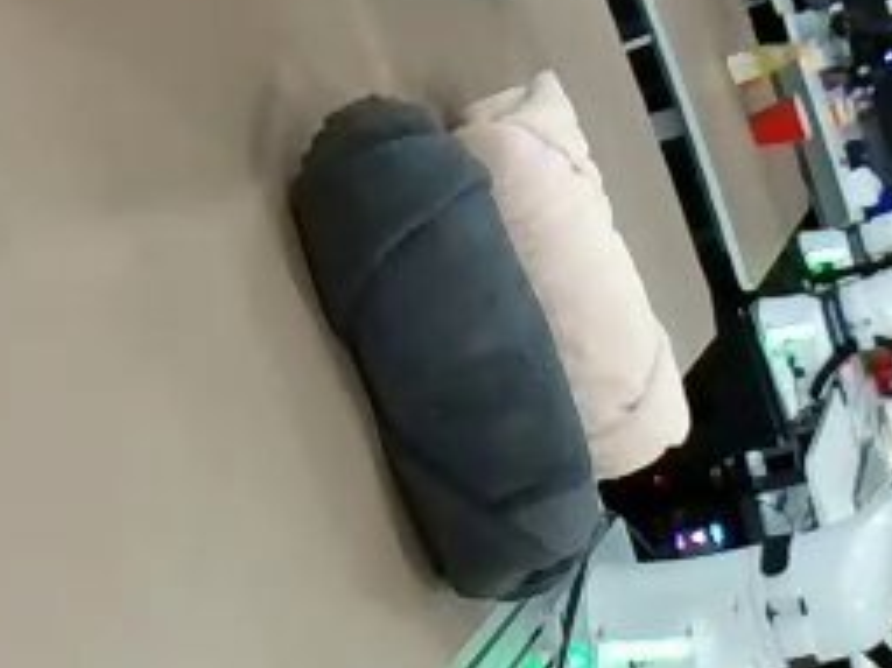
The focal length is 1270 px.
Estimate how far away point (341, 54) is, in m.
0.59
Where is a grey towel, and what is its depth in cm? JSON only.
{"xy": [446, 344], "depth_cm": 49.1}
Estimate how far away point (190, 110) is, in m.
0.46
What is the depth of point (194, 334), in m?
0.43
